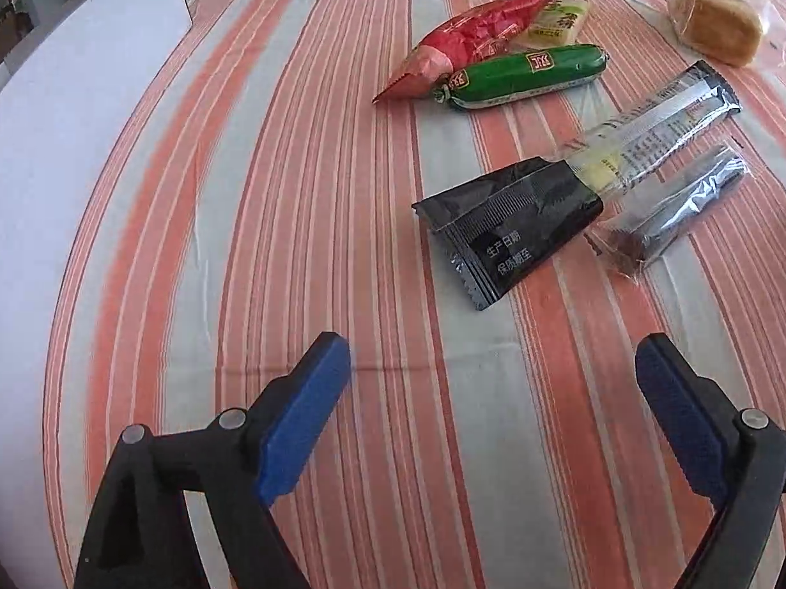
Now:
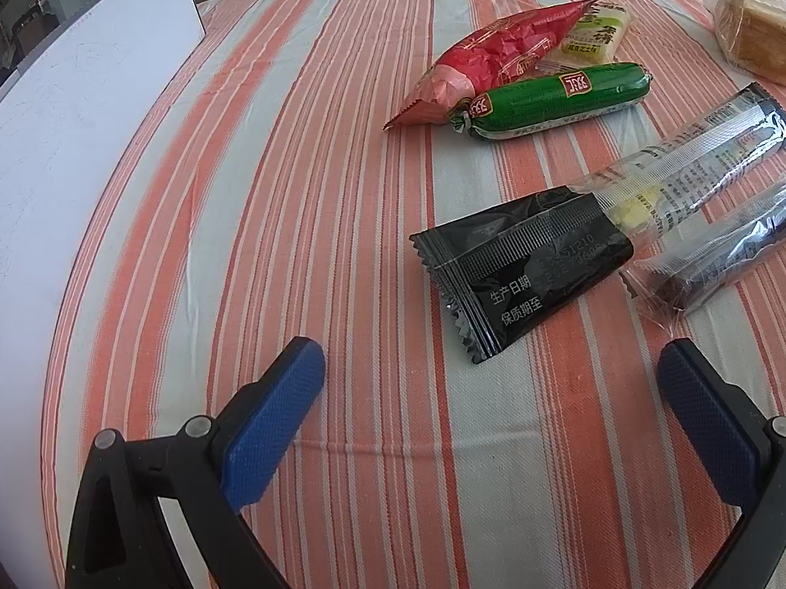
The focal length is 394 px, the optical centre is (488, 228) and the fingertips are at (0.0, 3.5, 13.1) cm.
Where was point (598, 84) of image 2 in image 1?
[560, 62]
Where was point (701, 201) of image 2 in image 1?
[657, 164]
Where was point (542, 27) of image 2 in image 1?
[511, 14]
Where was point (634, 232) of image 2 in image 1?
[603, 191]
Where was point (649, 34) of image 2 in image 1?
[609, 20]
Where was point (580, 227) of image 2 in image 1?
[556, 189]
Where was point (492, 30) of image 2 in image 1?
[467, 17]
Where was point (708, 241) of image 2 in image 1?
[661, 199]
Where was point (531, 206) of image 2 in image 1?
[513, 173]
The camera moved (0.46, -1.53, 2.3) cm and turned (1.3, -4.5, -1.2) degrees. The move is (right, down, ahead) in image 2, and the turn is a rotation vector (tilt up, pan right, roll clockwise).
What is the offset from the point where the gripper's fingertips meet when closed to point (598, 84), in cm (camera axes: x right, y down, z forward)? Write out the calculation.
Match in image 1: (560, 62)
Lens distortion: too large to triangulate
Depth ≈ 16.0 cm
Right of the camera ≈ 4.8 cm
Down from the camera ≈ -6.3 cm
Offset = (right, down, depth) - fingertips = (4.8, -6.3, 16.0) - (0.0, 3.5, 13.1) = (4.8, -9.8, 2.9) cm
Between the fingers? no
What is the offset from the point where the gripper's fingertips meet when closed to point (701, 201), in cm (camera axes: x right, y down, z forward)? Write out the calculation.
Match in image 1: (657, 164)
Lens distortion: too large to triangulate
Depth ≈ 13.4 cm
Right of the camera ≈ 8.1 cm
Down from the camera ≈ -1.0 cm
Offset = (right, down, depth) - fingertips = (8.1, -1.0, 13.4) - (0.0, 3.5, 13.1) = (8.1, -4.5, 0.3) cm
Between the fingers? no
